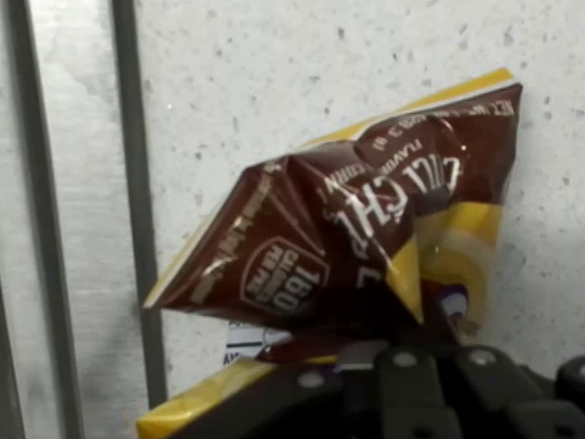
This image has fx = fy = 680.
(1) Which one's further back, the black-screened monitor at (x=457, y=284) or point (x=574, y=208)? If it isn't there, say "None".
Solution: None
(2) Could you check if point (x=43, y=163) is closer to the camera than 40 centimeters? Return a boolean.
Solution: true
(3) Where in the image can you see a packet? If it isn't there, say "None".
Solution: (x=330, y=228)
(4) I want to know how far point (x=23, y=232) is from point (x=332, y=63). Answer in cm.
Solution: 10.7 centimeters
